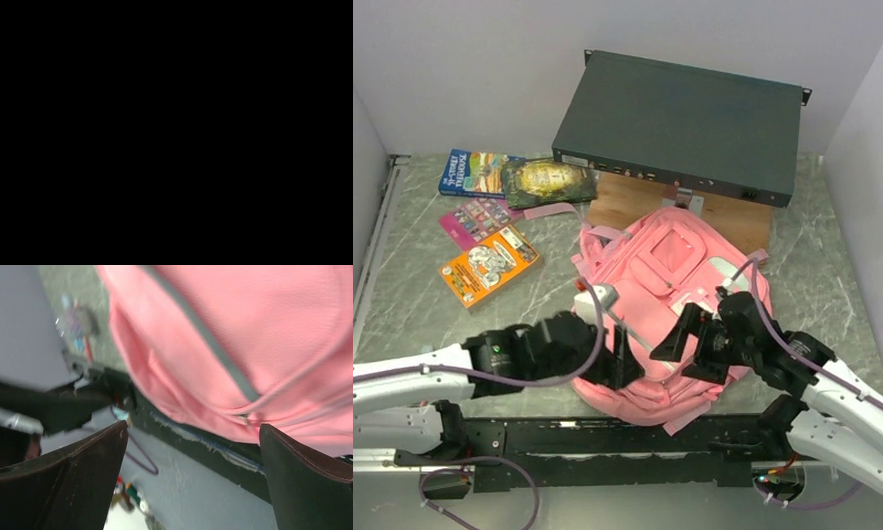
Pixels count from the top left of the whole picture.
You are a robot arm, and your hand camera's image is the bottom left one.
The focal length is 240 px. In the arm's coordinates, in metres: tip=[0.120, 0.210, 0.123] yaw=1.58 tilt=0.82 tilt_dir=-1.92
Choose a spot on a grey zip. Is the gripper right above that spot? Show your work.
Grey zip: pixel (207, 337)
Spot straight below the gripper: (237, 397)
Gap right in the picture ≈ -0.032 m
Gap up in the picture ≈ 0.036 m
Picture right, in the arm's axes = (cos(yaw), sin(yaw)) = (cos(1.58), sin(1.58)) = (-0.009, 1.000)
Picture up, in the arm's axes = (-sin(yaw), cos(yaw)) = (-1.000, -0.009)
Move = gap right * picture right + gap up * picture up = -0.032 * (-0.009, 1.000) + 0.036 * (-1.000, -0.009) = (-0.036, -0.032) m
Target = tip + move = (0.120, 0.210) + (-0.036, -0.032) = (0.084, 0.178) m
Distance to move = sqrt((-0.036)^2 + (-0.032)^2) = 0.048 m
Lined up (within 0.02 m)? 0.048 >= 0.02, so no
